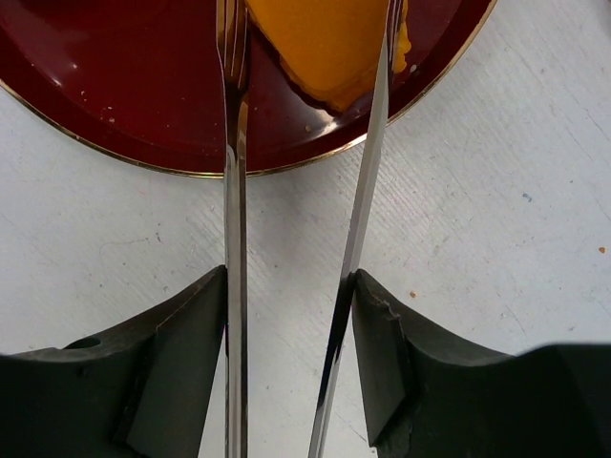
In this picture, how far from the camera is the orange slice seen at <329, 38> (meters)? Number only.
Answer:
0.168
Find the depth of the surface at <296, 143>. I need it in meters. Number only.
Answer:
0.215
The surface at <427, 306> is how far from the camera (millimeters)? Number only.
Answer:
243
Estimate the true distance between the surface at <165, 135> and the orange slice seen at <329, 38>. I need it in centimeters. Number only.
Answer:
10.7
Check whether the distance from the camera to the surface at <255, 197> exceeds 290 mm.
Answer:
no
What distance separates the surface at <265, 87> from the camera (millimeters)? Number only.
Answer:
208
